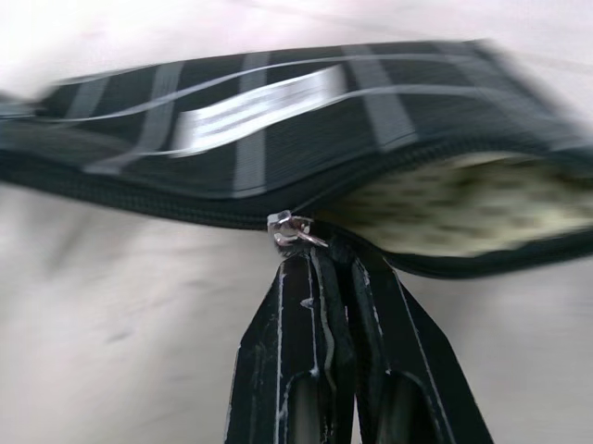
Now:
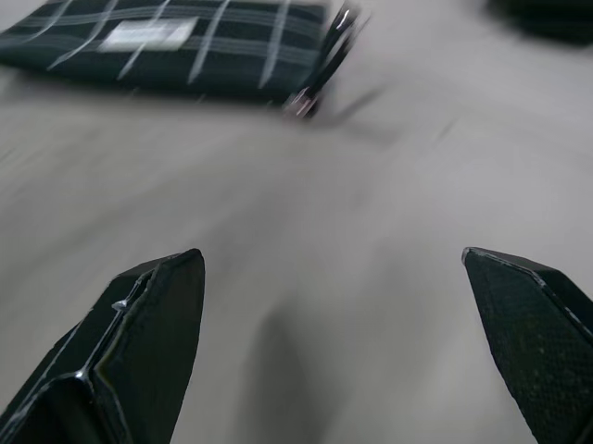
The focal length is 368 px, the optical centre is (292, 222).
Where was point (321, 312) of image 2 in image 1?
out of view
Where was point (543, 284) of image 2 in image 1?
on the gripper
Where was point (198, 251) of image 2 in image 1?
on the gripper
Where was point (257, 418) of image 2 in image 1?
out of view
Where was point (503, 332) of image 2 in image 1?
on the gripper
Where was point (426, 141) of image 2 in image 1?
out of view
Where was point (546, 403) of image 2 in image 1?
on the gripper
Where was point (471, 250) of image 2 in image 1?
on the gripper
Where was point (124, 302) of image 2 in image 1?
on the gripper
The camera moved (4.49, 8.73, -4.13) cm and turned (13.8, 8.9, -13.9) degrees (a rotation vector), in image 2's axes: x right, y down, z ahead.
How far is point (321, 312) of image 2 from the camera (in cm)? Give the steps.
In image 1: out of view, so can't triangulate
Depth by eye ~ 13.3 cm
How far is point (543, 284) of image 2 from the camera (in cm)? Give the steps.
In image 1: it moves with the camera, so can't triangulate
Depth by eye ~ 6.9 cm
